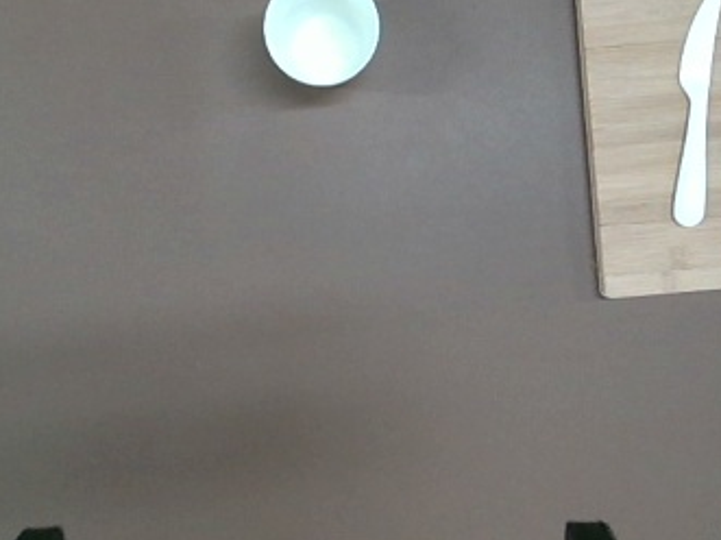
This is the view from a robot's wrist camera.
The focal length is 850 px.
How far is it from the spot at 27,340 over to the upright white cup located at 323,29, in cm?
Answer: About 32.8 cm apart.
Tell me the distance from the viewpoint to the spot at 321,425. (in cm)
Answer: I'd say 65.5 cm.
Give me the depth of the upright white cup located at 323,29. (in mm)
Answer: I'd estimate 599 mm.
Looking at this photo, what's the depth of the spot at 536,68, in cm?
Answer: I'd say 62.8 cm.
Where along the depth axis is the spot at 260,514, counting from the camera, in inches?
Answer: 26.0 in or so.
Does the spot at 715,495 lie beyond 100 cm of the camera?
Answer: No
